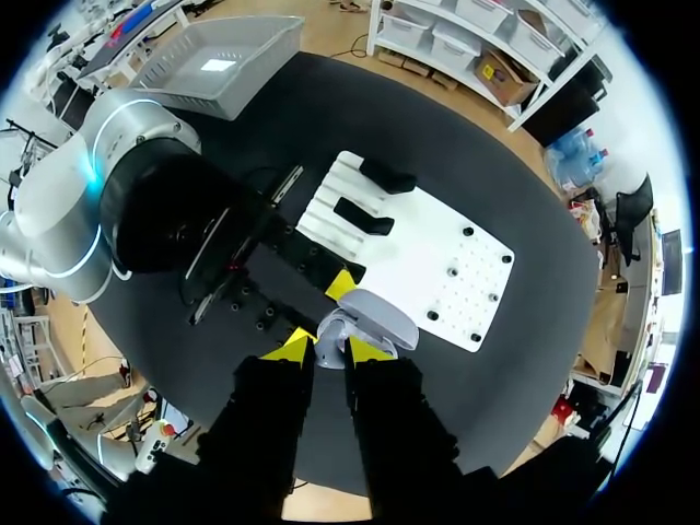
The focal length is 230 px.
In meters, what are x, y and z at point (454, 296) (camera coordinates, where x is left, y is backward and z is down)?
(-0.152, -0.268, 0.054)

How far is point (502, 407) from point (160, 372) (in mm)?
580

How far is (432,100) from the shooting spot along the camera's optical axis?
30.6 cm

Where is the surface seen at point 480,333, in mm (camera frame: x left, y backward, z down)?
(-200, -263, 108)

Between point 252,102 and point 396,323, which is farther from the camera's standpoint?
point 252,102

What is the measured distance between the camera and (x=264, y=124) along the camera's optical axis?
297 millimetres

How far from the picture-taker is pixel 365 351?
0.103 meters

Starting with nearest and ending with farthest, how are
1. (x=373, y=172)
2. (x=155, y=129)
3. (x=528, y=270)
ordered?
(x=155, y=129)
(x=373, y=172)
(x=528, y=270)

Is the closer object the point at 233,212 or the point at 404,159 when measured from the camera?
the point at 233,212

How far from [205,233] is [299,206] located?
168 mm

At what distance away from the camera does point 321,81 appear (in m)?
0.307

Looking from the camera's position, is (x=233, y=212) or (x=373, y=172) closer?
(x=233, y=212)

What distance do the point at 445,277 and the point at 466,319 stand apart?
0.068 metres

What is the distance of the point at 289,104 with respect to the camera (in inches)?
11.87

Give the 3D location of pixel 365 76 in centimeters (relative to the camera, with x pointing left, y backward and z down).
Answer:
(-5.1, -31.0, -31.1)

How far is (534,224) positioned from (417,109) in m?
0.277

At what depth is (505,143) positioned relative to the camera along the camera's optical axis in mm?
1107

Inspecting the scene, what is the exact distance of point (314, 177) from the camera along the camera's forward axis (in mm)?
289

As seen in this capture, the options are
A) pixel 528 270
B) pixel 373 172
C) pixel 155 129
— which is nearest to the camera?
pixel 155 129

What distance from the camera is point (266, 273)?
27.6 cm

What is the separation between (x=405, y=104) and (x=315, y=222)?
24.7cm

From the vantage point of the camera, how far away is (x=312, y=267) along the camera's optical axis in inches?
5.24

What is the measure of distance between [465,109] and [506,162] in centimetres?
128.1
